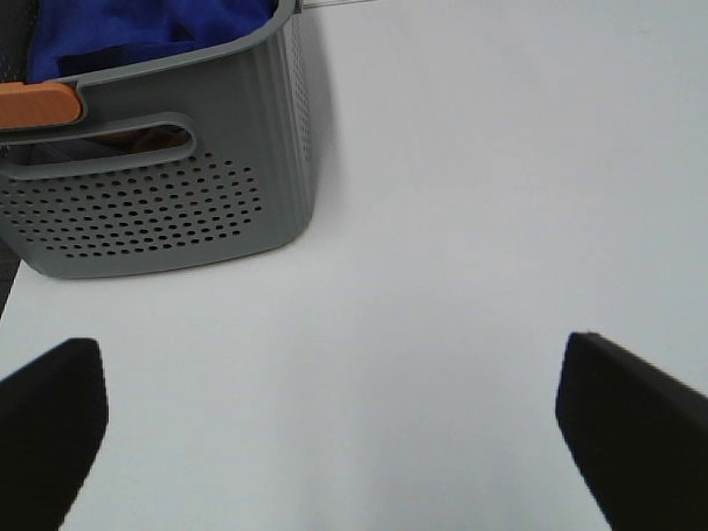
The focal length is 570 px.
Say whether the grey perforated basket @ (x=160, y=203) is less than 70 centimeters from the pincer tips. (Y/N)
Answer:
Y
Say whether the orange handle @ (x=19, y=106) is less than 60 centimeters from the pincer tips. (Y/N)
Answer:
Y
